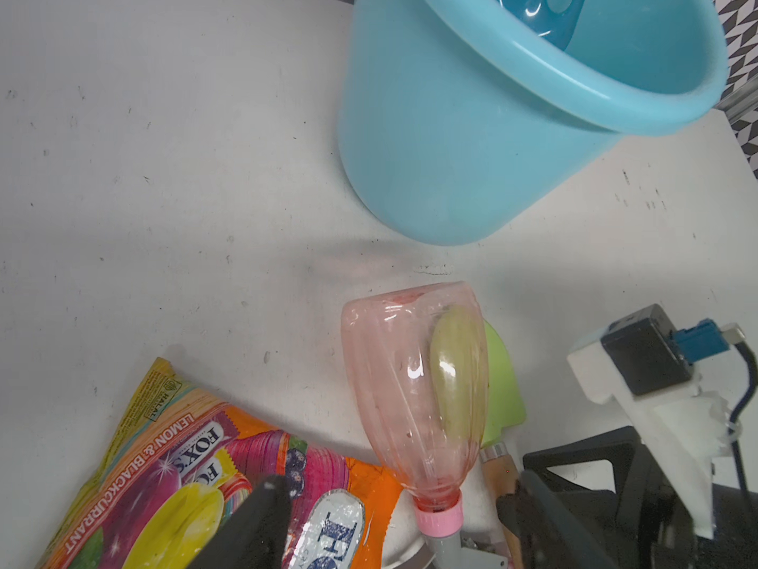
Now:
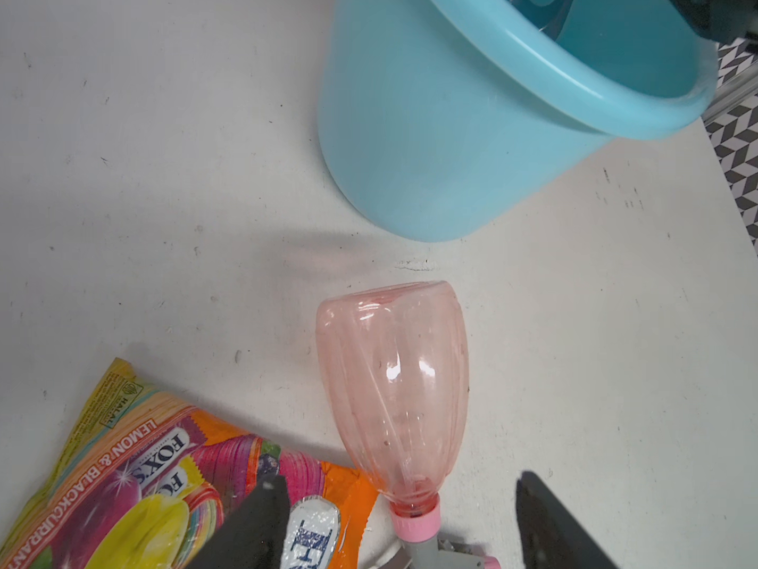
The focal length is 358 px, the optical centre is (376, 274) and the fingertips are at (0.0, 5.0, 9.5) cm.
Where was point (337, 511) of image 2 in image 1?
[361, 505]
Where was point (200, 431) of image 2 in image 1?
[233, 426]
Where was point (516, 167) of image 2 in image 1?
[529, 169]
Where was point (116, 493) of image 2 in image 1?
[159, 480]
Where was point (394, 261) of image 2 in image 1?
[413, 266]
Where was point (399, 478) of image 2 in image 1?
[422, 473]
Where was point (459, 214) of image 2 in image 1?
[475, 217]
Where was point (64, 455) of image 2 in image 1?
[113, 446]
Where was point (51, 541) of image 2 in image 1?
[102, 523]
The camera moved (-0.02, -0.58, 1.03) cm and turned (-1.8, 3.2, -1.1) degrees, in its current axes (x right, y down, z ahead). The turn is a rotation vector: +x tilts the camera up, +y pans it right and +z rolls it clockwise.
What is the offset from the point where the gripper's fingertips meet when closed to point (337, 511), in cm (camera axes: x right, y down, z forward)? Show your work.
Same point in image 1: (361, 505)
Lens distortion: small
Corrected for the turn = (361, 505) rotated by (1.8, -3.2, 1.1) degrees = (337, 490)
Parallax in y = 490 - 511 = -21 px
Pixels from centre = 490 - 274 = 216 px
Depth = (focal length × move down - pixels from centre × move ahead) / parallax = (358 × (-0.58) - 216 × 1.03) / (-21) = (-207.64 - 222.48) / (-21) = -430.12 / (-21) = 20.5 cm
Right of the camera ≈ -2.3 cm
Down from the camera ≈ 12.7 cm
Offset = (right, down, depth) - fingertips = (-2.3, 12.7, 20.5) - (0.0, 5.0, 9.5) = (-2.3, 7.7, 11.0) cm
Would closing now pinch that exact spot? no
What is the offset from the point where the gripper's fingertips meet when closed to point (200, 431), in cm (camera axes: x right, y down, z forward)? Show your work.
Same point in image 1: (233, 426)
Lens distortion: small
Corrected for the turn = (233, 426) rotated by (1.8, -3.2, 1.1) degrees = (208, 413)
Parallax in y = 413 - 431 = -18 px
Pixels from centre = 413 - 274 = 139 px
Depth = (focal length × move down - pixels from centre × move ahead) / parallax = (358 × (-0.58) - 139 × 1.03) / (-18) = (-207.64 - 143.17) / (-18) = -350.81 / (-18) = 19.5 cm
Right of the camera ≈ -9.7 cm
Down from the camera ≈ 8.1 cm
Offset = (right, down, depth) - fingertips = (-9.7, 8.1, 19.5) - (0.0, 5.0, 9.5) = (-9.7, 3.1, 10.0) cm
Would closing now pinch that exact spot? no
